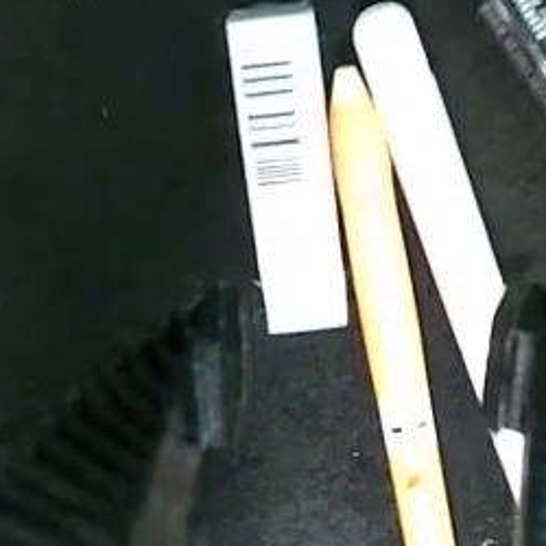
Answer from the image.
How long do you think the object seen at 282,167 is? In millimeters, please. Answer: 66 millimetres
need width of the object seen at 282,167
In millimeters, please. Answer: 16 millimetres
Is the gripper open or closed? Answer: The gripper is open.
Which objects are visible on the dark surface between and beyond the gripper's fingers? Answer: White block with dark lines, orange pen-like object, long white rounded stick
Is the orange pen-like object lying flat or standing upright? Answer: Lying flat
